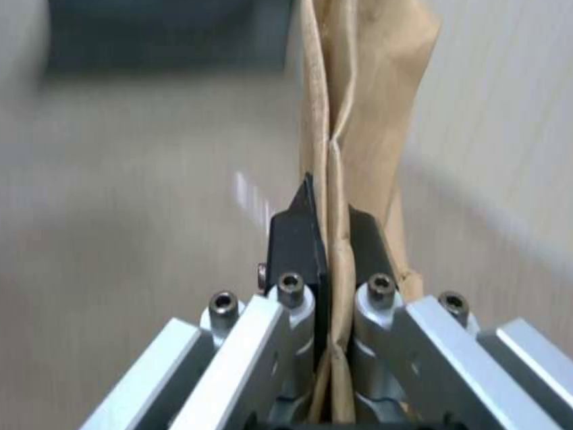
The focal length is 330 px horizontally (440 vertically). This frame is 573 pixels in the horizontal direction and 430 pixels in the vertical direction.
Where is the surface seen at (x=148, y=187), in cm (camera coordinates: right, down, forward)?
(-19.7, -3.0, 48.0)

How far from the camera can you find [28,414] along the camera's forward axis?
0.249 meters

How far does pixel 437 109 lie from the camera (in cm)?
66.4

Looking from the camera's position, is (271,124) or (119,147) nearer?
(119,147)

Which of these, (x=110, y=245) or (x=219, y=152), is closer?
(x=110, y=245)

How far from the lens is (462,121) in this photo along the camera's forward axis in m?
0.630

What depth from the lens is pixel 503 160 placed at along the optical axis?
1.923 ft

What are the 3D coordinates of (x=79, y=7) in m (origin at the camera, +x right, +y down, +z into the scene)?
(-0.370, -0.278, 0.594)

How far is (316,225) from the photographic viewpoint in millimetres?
111

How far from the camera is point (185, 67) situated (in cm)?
78.5

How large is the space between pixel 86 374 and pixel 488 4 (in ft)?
2.303

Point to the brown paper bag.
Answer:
[360,72]

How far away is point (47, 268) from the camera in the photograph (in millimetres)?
346

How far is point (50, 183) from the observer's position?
44.3 cm

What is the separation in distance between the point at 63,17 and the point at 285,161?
0.436 m

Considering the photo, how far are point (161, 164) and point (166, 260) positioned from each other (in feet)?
0.602

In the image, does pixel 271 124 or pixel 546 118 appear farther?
pixel 271 124

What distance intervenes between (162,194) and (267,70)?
581 millimetres
